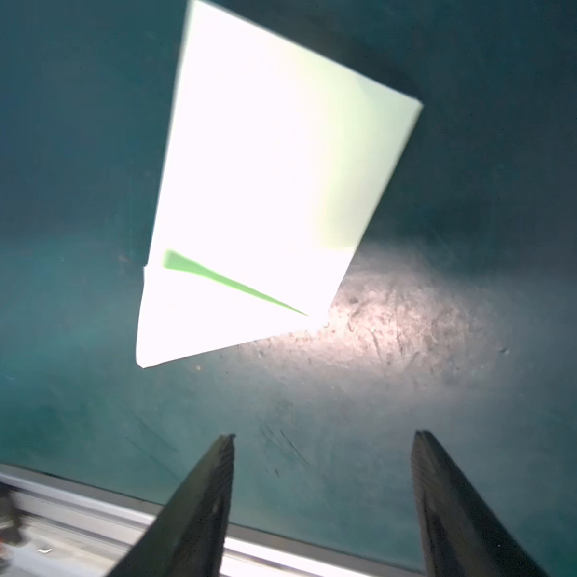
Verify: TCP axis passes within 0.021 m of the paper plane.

No

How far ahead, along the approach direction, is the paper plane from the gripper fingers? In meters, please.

0.091

